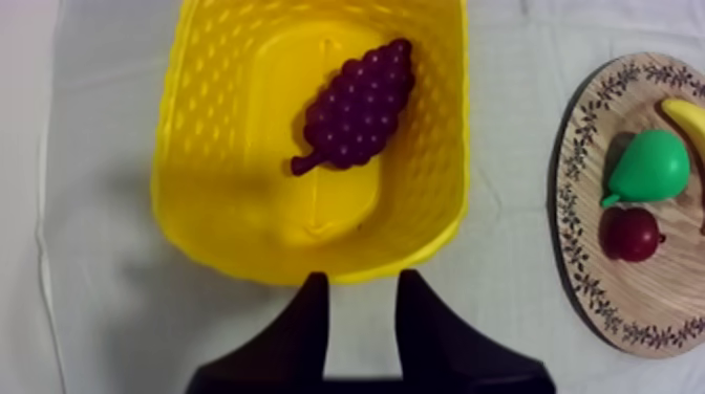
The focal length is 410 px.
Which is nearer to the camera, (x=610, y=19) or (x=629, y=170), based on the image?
(x=629, y=170)

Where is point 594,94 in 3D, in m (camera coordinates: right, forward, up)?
(0.233, 0.332, 0.102)

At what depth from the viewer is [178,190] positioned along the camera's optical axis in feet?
0.84

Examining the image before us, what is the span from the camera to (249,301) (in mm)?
340

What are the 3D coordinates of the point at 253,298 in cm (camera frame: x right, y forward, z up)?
(-8.6, 34.1, -8.6)

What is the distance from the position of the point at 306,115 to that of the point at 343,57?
8.2 centimetres

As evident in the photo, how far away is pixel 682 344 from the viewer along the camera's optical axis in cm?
30.7

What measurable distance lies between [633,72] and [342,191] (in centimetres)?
32.4

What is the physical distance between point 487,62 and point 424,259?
219mm

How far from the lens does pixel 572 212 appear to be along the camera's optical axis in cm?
32.6

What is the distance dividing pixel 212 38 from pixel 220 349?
0.27 meters

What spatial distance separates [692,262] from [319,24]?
1.520 feet

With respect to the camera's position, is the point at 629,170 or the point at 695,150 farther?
the point at 695,150

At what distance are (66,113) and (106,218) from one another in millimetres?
133

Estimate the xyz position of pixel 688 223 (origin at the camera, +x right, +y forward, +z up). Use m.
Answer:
(0.365, 0.327, -0.026)

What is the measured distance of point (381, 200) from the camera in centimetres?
34.0

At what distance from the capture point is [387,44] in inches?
13.50

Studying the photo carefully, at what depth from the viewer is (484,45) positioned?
1.141ft

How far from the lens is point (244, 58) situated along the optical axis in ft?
1.10

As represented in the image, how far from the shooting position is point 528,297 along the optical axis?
33.3 cm
